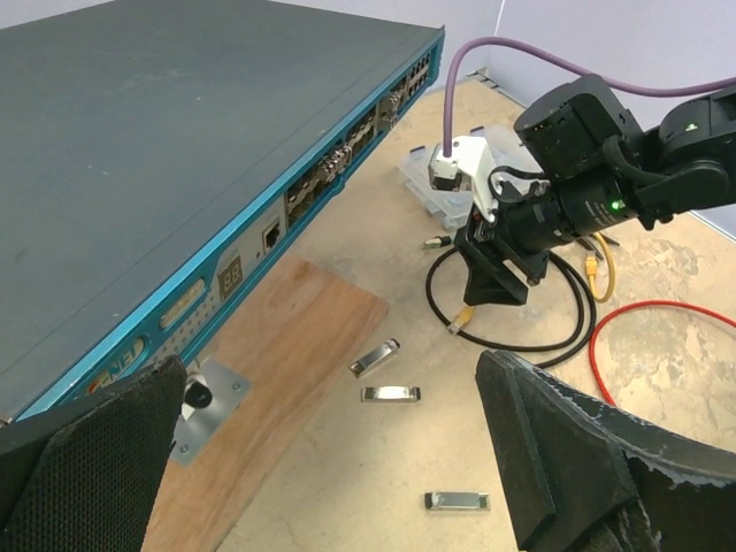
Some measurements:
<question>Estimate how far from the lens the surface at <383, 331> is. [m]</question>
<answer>0.568 m or so.</answer>
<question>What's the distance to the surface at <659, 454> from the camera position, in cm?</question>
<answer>It's 7.7 cm away.</answer>
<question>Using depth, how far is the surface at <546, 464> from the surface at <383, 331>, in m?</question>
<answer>My estimate is 0.468 m.</answer>
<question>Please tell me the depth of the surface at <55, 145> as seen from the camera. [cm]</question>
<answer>Close to 24.1 cm.</answer>
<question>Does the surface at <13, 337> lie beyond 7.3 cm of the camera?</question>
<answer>yes</answer>
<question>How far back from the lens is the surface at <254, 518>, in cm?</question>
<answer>The surface at <254, 518> sits about 43.0 cm away.</answer>
